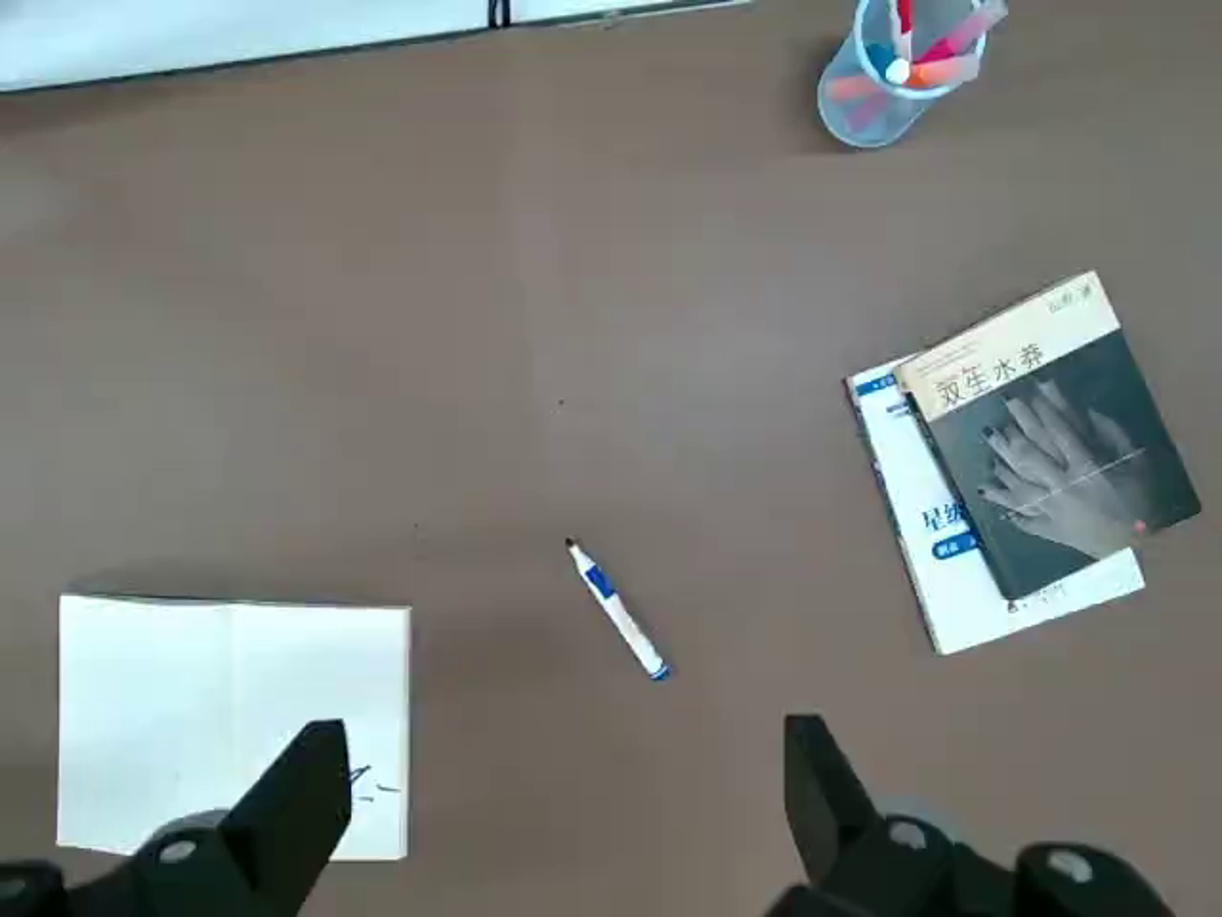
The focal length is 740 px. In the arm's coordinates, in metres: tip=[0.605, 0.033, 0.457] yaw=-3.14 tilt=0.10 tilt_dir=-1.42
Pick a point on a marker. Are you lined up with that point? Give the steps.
Marker: at (615, 612)
Spot straight below the gripper: (613, 518)
Offset right in the image ~ 0.002 m
Offset up in the image ~ -0.076 m
Image right, in the arm's axes = (cos(yaw), sin(yaw)) = (cos(-3.14), sin(-3.14)) = (-1.000, -0.002)
Image up, in the arm's axes = (-sin(yaw), cos(yaw)) = (0.002, -1.000)
Move = offset right * image right + offset up * image up = 0.002 * (-1.000, -0.002) + (-0.076) * (0.002, -1.000) = (-0.002, 0.076) m
Goal = tip + move = (0.605, 0.033) + (-0.002, 0.076) = (0.603, 0.109) m
Length of the move = sqrt((-0.002)**2 + 0.076**2) = 0.076 m
Lined up (within 0.02 m)? 0.076 >= 0.02, so no
